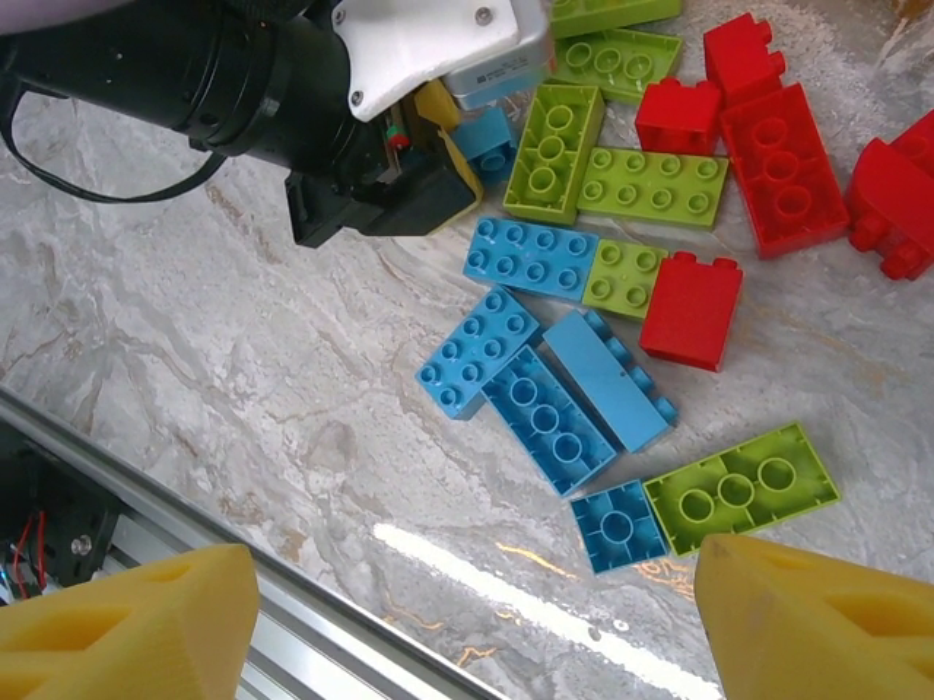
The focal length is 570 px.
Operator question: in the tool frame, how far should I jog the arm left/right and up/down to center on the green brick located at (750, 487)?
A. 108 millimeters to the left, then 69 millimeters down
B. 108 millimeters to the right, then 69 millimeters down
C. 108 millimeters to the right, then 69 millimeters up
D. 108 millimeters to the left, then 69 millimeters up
B. 108 millimeters to the right, then 69 millimeters down
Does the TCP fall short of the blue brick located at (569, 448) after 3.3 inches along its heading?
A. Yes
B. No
A. Yes
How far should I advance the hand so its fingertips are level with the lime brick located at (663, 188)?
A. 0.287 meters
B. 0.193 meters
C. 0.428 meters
B. 0.193 meters
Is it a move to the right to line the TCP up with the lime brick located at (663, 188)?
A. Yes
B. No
A. Yes
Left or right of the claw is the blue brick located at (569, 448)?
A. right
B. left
A. right
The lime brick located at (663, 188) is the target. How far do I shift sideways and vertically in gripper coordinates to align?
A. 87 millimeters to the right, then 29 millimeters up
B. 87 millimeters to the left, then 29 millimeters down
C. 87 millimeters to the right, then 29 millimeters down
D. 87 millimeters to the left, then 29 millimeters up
A. 87 millimeters to the right, then 29 millimeters up
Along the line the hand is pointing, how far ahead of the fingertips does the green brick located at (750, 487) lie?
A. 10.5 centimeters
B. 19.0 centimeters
A. 10.5 centimeters
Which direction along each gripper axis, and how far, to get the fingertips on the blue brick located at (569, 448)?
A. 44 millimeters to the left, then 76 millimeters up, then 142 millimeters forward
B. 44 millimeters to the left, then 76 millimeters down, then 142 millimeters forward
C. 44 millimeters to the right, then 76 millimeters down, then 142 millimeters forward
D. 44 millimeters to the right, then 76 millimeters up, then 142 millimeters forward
C. 44 millimeters to the right, then 76 millimeters down, then 142 millimeters forward
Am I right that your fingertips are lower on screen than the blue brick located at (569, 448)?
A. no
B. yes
B. yes
